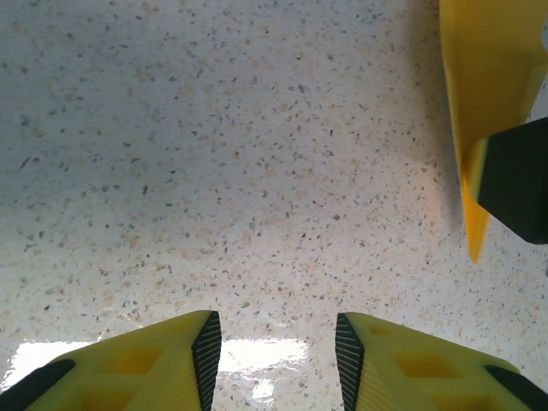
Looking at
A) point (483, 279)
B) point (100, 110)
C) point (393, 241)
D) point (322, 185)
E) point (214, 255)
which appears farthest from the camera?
point (483, 279)

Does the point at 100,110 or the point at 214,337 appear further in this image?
the point at 100,110

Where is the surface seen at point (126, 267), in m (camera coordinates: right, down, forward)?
(-0.068, 0.029, 0.154)

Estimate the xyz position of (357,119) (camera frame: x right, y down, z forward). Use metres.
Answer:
(0.049, -0.050, 0.195)

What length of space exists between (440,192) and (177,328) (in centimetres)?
19.9

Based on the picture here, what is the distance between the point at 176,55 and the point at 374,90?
0.11 meters

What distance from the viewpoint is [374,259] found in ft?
0.67

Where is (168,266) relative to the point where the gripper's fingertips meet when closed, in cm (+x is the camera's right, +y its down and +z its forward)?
(-5.2, -0.5, 6.7)

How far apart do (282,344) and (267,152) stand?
105 mm

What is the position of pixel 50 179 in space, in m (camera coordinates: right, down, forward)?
(-0.096, -0.011, 0.141)

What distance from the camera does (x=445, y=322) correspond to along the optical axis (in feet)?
0.75

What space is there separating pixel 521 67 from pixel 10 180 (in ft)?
0.88

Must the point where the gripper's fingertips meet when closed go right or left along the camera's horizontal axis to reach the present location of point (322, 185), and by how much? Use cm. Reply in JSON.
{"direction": "right", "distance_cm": 2.6}

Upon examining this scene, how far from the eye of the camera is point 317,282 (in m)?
0.19

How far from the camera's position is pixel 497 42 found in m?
0.19

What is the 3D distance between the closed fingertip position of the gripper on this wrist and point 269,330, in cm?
9.4

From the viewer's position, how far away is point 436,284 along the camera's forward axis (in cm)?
22.3

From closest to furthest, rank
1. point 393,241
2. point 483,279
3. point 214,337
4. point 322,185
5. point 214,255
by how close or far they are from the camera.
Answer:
point 214,337
point 214,255
point 322,185
point 393,241
point 483,279

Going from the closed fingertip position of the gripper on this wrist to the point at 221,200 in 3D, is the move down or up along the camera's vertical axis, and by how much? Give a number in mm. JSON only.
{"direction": "up", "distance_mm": 36}

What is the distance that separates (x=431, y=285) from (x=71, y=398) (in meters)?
0.22

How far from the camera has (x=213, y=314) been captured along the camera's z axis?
3.41 inches

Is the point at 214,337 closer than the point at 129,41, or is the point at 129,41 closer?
the point at 214,337

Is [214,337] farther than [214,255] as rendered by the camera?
No

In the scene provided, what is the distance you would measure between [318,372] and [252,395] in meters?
0.04

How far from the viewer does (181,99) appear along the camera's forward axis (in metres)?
0.16

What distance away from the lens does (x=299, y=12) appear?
7.04 inches

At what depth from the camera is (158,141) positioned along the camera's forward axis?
15.6cm
